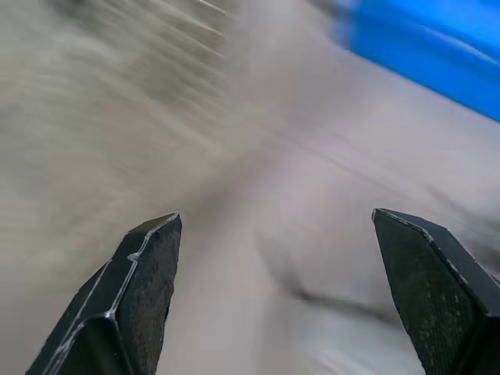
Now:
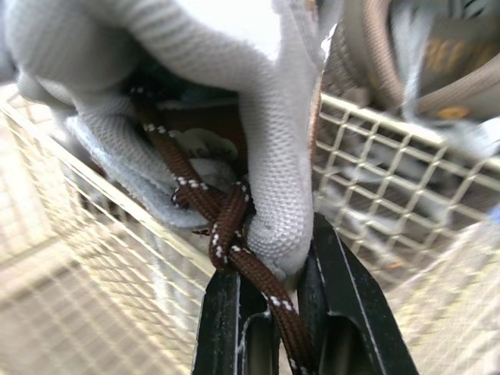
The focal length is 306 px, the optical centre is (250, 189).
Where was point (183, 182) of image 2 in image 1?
out of view
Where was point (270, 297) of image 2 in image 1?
moved
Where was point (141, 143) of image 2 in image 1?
out of view
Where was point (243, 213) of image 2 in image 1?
moved
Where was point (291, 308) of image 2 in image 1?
moved
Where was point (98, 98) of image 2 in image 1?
out of view
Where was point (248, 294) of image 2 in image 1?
moved
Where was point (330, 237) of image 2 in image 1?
on the gripper
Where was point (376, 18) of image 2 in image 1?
out of view
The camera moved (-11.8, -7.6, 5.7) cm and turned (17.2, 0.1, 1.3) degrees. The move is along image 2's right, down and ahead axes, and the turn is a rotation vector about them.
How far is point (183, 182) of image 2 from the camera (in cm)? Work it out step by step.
Match in image 1: out of view, so can't triangulate
Estimated depth ≈ 6.8 cm
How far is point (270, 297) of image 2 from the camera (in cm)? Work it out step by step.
Match in image 1: it moved, so can't triangulate
Estimated depth ≈ 6.0 cm
